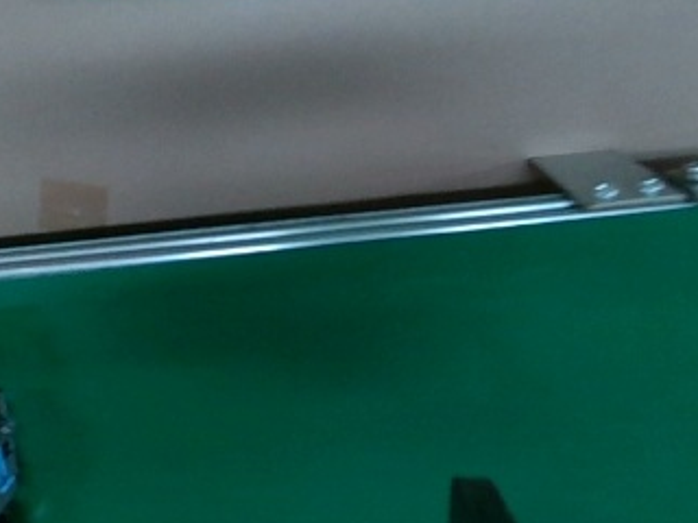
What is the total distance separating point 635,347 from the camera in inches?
11.89

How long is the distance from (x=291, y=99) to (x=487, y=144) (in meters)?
0.08

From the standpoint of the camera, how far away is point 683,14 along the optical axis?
0.33 meters

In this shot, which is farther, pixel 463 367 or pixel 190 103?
pixel 190 103

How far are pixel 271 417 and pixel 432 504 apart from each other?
6.8cm

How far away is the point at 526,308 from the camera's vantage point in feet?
0.97

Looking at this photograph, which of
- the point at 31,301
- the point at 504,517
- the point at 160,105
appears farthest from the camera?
the point at 160,105

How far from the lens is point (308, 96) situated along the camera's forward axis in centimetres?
33.5

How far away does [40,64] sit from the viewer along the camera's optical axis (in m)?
0.33

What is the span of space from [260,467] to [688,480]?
0.504 ft

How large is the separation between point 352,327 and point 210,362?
51 mm

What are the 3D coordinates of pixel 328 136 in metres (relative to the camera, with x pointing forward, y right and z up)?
(0.341, -0.009, 0.051)

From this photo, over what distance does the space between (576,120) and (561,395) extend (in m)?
0.11

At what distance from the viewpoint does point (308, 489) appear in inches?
12.50

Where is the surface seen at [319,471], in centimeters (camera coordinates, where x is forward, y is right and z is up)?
(31.5, -1.1, -7.6)

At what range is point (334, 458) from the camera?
1.028 ft

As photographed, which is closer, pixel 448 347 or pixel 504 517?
pixel 504 517

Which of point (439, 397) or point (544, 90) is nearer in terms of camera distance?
point (439, 397)

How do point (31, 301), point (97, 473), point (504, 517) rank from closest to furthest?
point (504, 517)
point (31, 301)
point (97, 473)

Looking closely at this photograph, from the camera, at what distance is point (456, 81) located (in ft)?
1.10

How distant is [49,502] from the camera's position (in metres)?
0.32

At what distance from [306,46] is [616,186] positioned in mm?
126

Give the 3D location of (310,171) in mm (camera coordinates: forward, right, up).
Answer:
(346, -16, 37)
